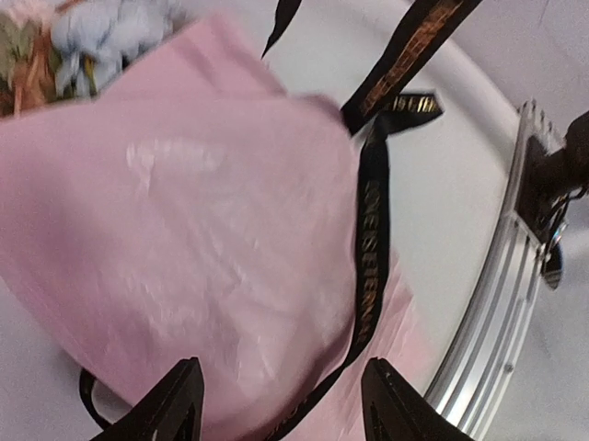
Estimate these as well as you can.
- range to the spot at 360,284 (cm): 20.3
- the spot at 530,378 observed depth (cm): 25.6
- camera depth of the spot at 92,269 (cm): 14.7
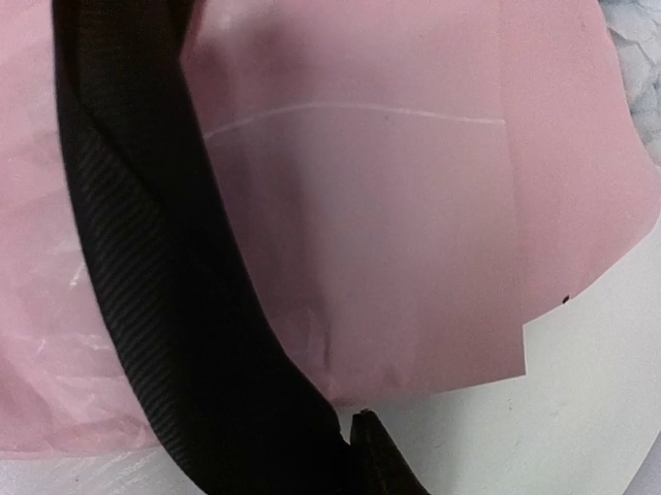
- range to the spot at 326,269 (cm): 10.2
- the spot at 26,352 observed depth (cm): 6.9
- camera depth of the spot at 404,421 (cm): 11.1
